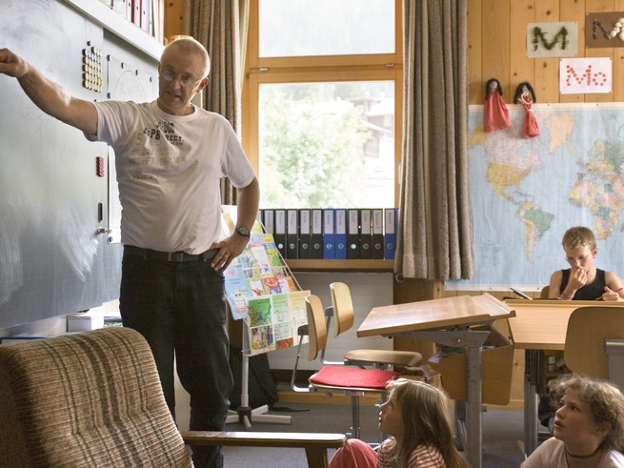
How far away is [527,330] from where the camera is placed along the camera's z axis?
299 centimetres

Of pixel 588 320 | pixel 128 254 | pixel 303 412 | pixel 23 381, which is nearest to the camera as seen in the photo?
pixel 23 381

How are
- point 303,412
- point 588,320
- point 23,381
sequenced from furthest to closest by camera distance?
point 303,412
point 588,320
point 23,381

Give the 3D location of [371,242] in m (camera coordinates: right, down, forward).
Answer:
(0.38, 0.06, 5.05)

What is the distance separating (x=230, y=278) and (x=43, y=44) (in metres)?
1.96

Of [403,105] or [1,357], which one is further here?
[403,105]

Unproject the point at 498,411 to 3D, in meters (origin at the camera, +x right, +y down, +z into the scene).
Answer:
(1.18, 1.12, 4.93)

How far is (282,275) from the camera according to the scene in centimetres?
481

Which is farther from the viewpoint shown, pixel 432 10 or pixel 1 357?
pixel 432 10

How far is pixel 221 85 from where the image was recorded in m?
5.04

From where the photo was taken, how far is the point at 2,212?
8.18 feet

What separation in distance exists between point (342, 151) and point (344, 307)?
153cm

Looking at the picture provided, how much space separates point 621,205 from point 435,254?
121cm

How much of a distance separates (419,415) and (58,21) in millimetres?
1956

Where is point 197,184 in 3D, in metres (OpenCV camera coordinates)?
(-0.36, -0.16, 2.47)

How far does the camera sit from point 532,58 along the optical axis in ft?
16.4

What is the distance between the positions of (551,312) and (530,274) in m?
1.59

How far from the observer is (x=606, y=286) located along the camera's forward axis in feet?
13.5

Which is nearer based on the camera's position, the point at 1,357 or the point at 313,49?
the point at 1,357

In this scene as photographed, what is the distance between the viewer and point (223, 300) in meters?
2.51

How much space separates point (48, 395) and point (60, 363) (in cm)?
10

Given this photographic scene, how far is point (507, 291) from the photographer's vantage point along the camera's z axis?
16.5 ft

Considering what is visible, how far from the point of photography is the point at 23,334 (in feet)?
9.34
